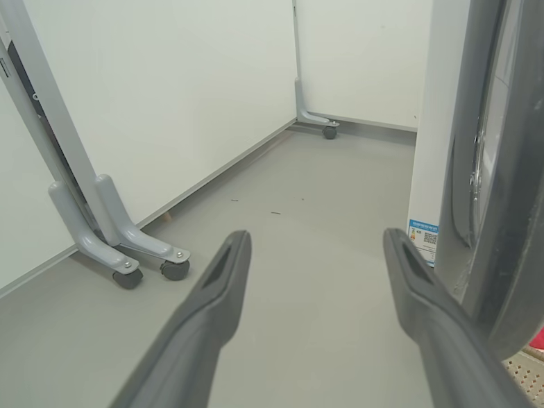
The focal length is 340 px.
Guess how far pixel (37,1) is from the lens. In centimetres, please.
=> About 63.1 cm
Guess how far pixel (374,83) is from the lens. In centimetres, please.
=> About 118.9 cm
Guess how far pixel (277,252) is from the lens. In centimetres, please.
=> About 79.5 cm
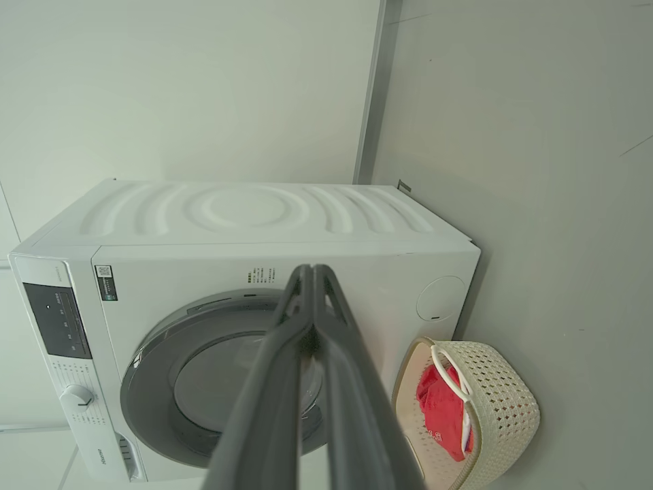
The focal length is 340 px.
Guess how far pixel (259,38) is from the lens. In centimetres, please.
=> About 72.3 cm
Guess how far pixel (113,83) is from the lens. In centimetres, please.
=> About 68.7 cm
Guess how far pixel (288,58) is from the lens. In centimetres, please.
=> About 74.8 cm
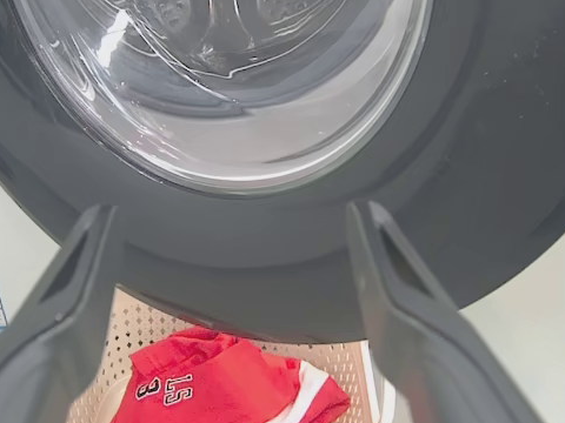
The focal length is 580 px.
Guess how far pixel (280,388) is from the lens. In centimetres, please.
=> About 50.2 cm
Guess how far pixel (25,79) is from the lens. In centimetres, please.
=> About 42.9 cm
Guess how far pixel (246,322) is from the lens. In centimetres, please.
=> About 38.8 cm
